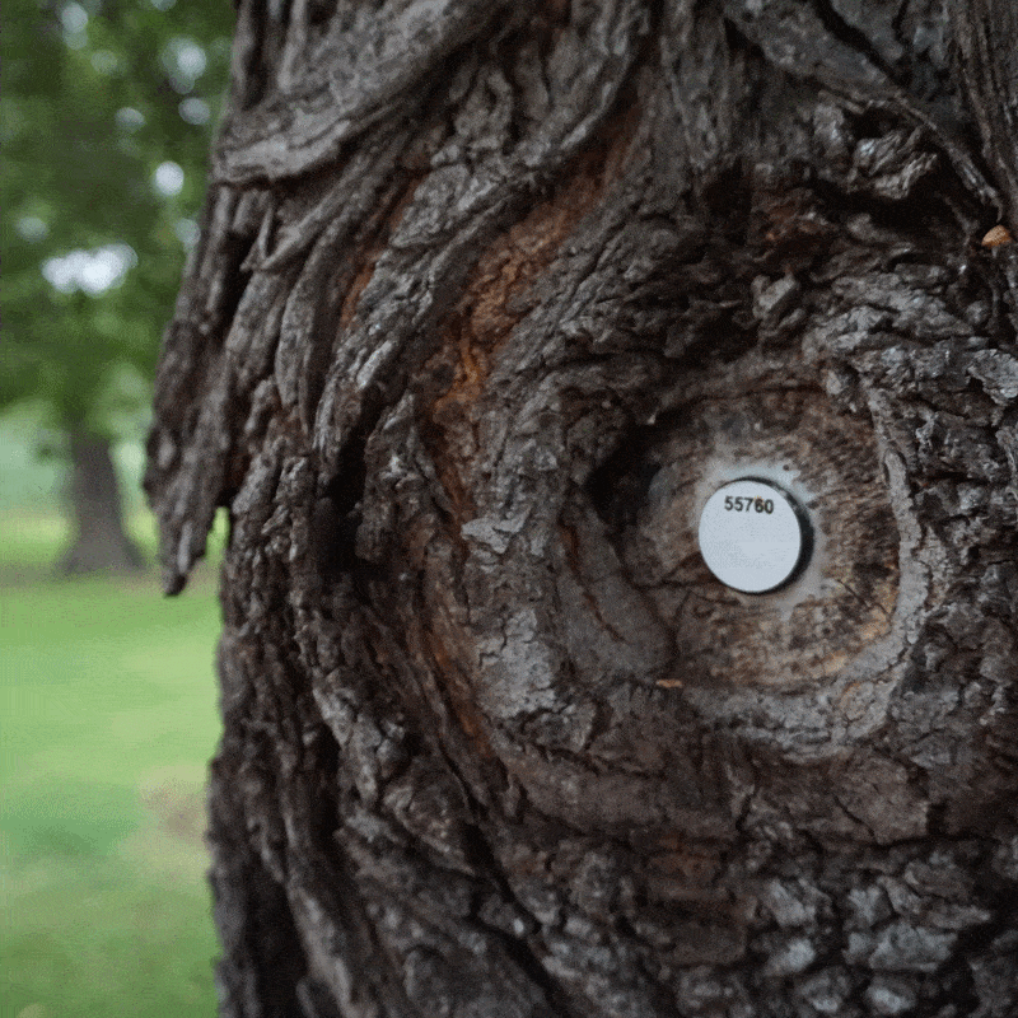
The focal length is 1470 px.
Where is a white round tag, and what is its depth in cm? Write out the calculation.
Pixel: (752, 536)
Edges: (724, 486), (780, 585)
Apparent size = sqrt((780 - 724)^2 + (585 - 486)^2) = 114 px
Actual size: about 3.0 cm
Distance = focal length * actual size / apparent size = 1470 * 3.0 / 114 = 38.7 cm
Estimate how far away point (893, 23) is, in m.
0.373
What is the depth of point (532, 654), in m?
0.387
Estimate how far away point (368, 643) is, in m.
0.398
